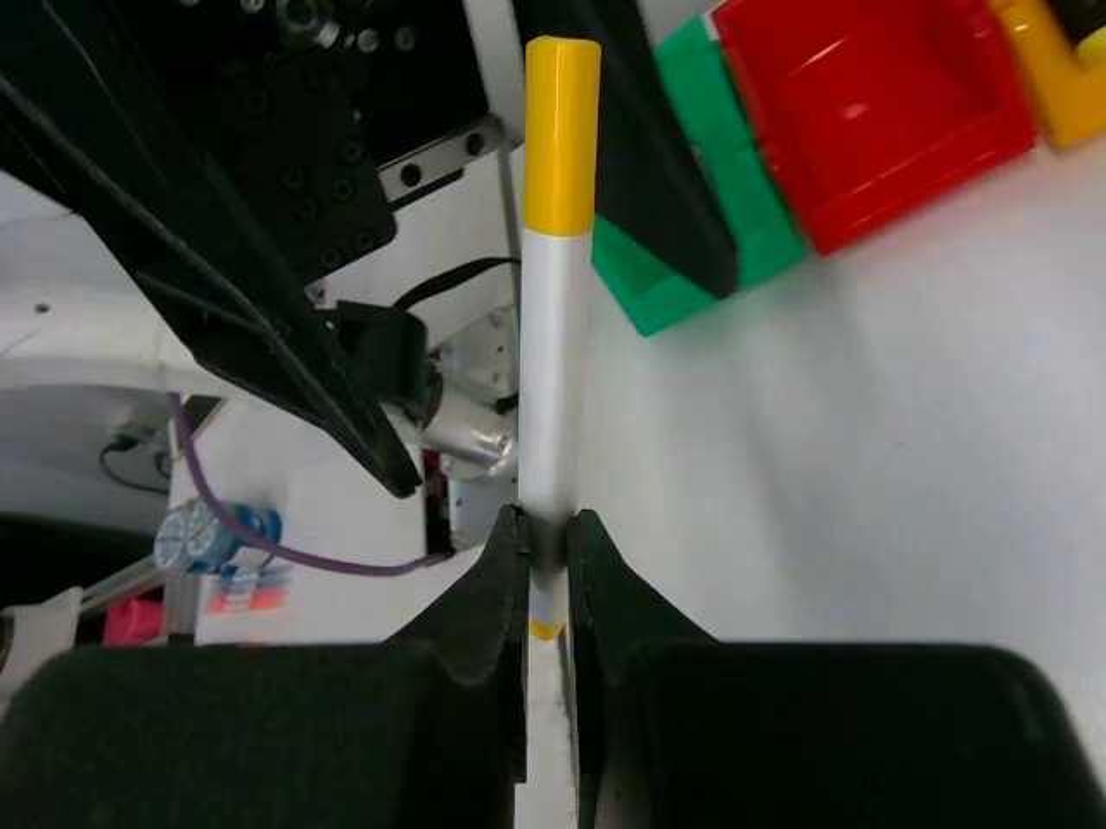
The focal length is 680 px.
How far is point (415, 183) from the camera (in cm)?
18.3
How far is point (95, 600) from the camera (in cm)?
89.6
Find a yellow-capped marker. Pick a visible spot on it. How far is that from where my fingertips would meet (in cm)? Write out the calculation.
Where the fingertips would meet: at (552, 521), depth: about 14.9 cm
Yellow-capped marker: at (562, 68), depth: about 10.8 cm
Ahead = object depth - fingertip depth = 10.8 - 14.9 = -4.1 cm
Right of the fingertips: about 0.2 cm
Down from the fingertips: about -7.8 cm
Total distance = sqrt(ahead^2 + right^2 + down^2) = sqrt((-4.1)^2 + 0.2^2 + (-7.8)^2) = 8.8 cm
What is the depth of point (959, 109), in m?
0.406
